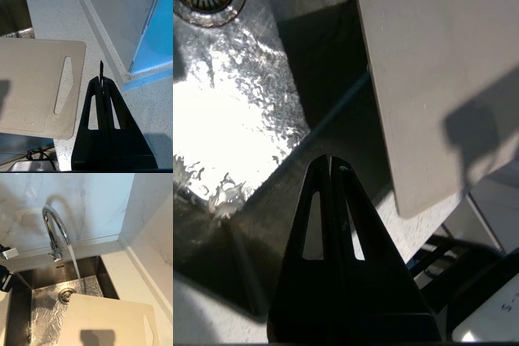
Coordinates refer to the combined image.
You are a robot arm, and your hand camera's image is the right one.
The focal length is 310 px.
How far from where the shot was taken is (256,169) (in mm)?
484

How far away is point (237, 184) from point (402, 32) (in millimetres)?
318

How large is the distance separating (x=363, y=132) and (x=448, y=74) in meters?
0.142

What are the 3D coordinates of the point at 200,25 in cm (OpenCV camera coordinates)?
(-19.6, -20.0, 40.0)

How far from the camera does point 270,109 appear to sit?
1.555ft

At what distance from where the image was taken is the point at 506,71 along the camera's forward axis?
396 millimetres

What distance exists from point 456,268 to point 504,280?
9.9cm

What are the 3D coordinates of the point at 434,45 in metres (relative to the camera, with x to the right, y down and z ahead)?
(0.090, -0.132, 0.338)

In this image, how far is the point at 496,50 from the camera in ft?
1.249

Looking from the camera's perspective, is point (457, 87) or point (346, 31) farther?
point (346, 31)

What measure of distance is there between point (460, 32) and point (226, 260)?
0.383 meters

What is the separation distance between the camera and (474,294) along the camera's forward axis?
477 millimetres

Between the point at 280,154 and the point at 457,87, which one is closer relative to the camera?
the point at 457,87

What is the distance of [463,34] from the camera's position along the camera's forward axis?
1.163 feet

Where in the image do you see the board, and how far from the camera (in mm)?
(458,87), 364 mm

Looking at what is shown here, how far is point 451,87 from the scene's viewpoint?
1.179 ft

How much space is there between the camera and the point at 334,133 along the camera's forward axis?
497 millimetres

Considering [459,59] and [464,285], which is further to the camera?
[464,285]
